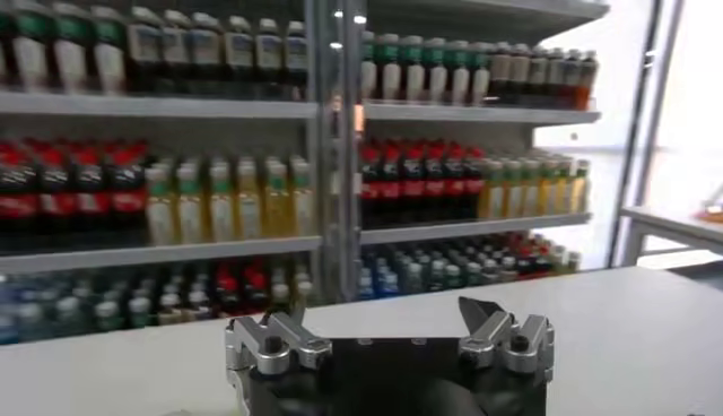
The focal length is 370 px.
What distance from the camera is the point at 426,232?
1.138 metres

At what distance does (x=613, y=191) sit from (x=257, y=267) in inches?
83.15

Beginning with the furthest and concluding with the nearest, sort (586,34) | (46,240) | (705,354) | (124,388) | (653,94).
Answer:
(653,94), (586,34), (46,240), (705,354), (124,388)

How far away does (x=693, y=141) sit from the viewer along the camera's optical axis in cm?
229.7

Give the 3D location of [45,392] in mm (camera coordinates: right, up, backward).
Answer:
(-311, -176, -358)

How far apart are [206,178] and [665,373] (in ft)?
3.307

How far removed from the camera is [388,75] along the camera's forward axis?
105.2 cm

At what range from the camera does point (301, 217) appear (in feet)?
3.404

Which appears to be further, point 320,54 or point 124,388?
point 320,54

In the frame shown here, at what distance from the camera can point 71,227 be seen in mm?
880

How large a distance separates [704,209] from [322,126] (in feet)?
3.747

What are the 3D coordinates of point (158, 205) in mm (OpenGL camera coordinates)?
(-514, 16, -920)

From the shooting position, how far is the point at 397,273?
1236 millimetres

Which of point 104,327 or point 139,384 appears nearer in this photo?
point 139,384

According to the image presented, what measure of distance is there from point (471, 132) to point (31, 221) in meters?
1.429

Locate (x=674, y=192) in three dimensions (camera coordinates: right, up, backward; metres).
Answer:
(1.996, 0.120, -2.359)

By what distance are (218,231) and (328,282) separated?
1.068ft

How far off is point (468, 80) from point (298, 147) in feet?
2.000

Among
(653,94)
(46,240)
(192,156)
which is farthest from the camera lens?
(653,94)

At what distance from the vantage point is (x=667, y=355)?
1.480ft

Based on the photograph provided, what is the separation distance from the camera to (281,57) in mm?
972

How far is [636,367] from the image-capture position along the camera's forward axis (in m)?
0.426
